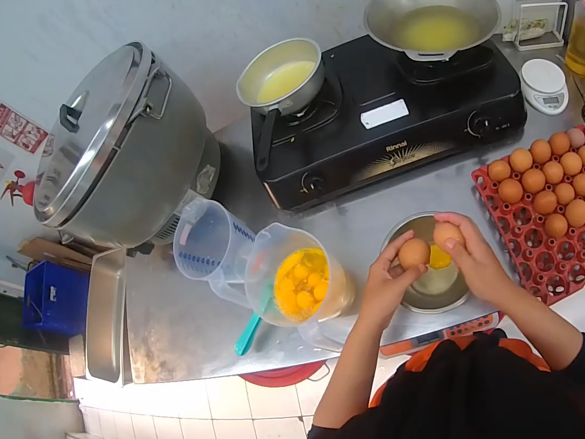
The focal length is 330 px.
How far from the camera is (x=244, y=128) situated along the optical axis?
90.4 centimetres

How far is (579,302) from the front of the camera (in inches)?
37.15

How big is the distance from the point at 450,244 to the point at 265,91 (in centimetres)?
54.0

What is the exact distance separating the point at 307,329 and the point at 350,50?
0.62 metres

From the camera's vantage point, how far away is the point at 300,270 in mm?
577

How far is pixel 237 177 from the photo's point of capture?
961 mm

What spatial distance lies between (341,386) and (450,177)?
2.062ft

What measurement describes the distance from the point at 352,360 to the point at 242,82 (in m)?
0.60

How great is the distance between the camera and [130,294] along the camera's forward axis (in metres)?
0.96

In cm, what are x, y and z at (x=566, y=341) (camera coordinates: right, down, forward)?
(33.5, 15.6, 28.5)

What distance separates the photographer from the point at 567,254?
0.44 m

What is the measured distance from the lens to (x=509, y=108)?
52.1cm

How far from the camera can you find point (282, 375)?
0.91m

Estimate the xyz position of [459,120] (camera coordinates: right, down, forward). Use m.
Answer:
(0.319, -0.200, 0.567)

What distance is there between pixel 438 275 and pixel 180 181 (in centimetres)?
60.5

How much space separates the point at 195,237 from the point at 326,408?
1.533ft

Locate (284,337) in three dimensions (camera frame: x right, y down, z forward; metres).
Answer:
(-0.022, 0.242, 0.654)

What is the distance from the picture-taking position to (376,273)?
1.480 ft
